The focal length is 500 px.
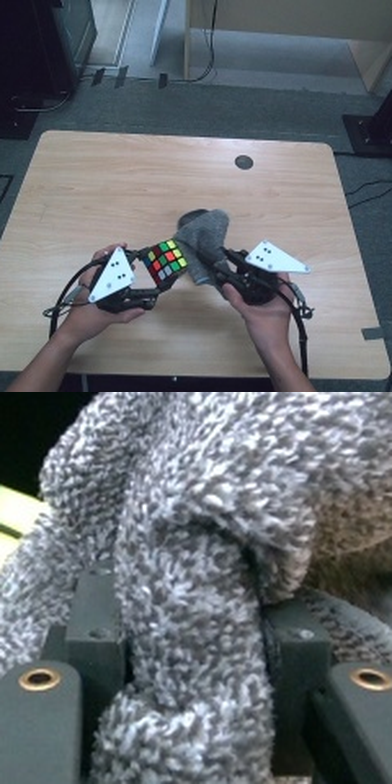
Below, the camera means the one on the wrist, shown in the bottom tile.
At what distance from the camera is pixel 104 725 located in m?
0.074

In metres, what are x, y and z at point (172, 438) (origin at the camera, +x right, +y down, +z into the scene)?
(-0.004, -0.024, 0.081)

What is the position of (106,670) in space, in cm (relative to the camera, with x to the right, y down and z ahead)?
(-1.4, 1.2, 7.5)

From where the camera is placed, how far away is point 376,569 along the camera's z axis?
4.68 inches

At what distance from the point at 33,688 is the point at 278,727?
0.037 meters

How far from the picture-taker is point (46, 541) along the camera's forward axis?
10.5 cm

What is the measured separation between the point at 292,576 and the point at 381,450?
0.022 meters

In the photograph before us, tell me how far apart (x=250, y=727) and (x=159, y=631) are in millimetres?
18

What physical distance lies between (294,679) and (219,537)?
2.4 centimetres

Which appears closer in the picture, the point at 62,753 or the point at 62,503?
the point at 62,753

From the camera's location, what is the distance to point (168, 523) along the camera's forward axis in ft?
0.243

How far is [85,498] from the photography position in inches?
3.78

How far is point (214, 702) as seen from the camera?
0.235 feet

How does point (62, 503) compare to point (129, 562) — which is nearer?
point (129, 562)

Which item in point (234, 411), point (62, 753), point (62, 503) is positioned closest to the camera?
point (62, 753)

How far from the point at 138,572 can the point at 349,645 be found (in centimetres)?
4.7

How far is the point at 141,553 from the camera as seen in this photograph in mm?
76

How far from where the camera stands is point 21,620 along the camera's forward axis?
10.3cm

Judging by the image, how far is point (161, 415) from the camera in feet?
0.289

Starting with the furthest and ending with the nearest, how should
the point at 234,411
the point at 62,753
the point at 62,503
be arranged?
the point at 62,503
the point at 234,411
the point at 62,753

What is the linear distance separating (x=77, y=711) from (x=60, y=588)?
47 millimetres

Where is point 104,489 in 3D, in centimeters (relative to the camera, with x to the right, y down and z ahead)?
(-1.8, -1.9, 9.4)
